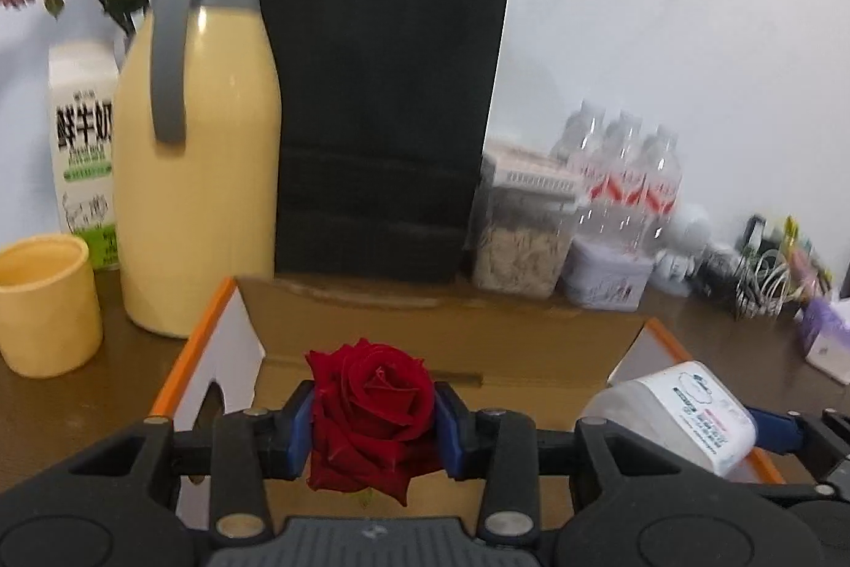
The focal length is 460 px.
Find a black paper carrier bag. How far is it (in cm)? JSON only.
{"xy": [379, 126], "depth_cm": 42.8}
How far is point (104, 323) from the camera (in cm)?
34.5
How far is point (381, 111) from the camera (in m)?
0.42
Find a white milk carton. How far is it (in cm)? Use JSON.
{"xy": [83, 157], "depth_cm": 36.2}
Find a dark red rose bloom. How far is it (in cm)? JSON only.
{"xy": [370, 410], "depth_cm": 12.6}
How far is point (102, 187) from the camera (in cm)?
38.6
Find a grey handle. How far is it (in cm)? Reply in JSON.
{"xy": [168, 63], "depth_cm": 22.7}
